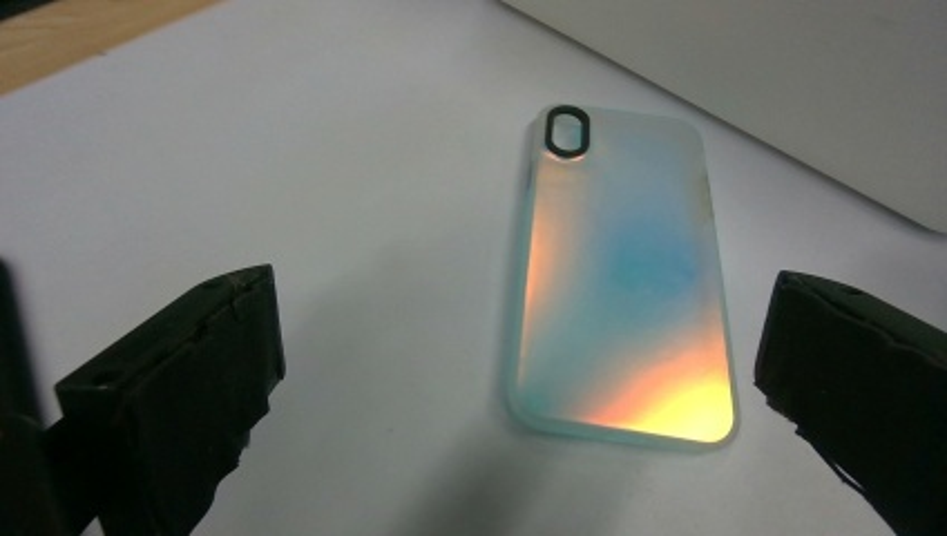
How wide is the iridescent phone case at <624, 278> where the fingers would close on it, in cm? That'd be about 8.2 centimetres.
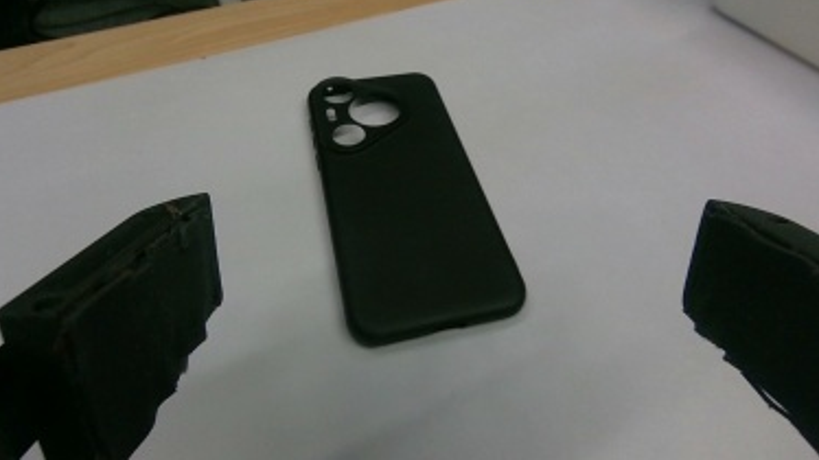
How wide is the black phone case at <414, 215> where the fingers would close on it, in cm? That'd be about 7.5 centimetres.
